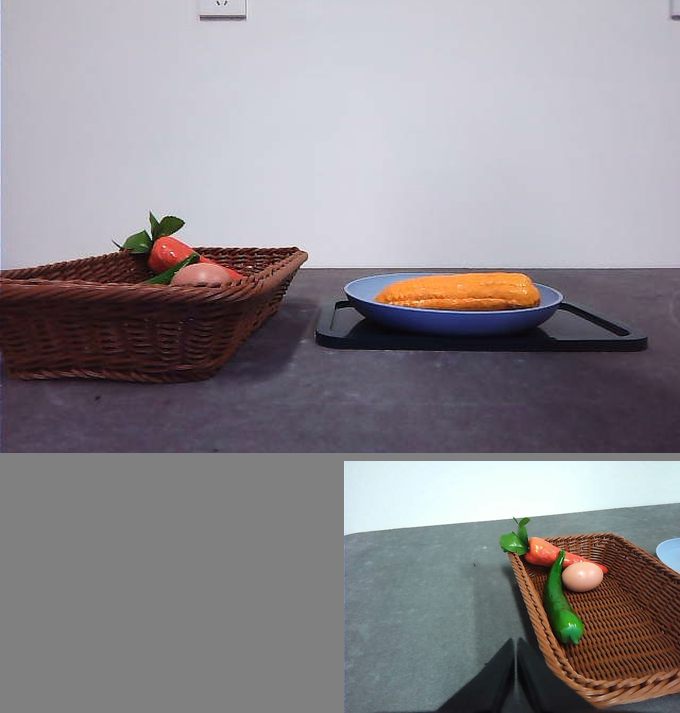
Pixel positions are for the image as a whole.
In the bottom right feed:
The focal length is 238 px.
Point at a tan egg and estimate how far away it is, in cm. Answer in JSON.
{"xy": [583, 577], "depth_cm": 33.7}
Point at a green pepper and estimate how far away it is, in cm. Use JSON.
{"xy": [559, 603], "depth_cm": 28.9}
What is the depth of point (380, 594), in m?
0.404
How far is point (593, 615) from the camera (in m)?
0.318
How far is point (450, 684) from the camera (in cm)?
25.1
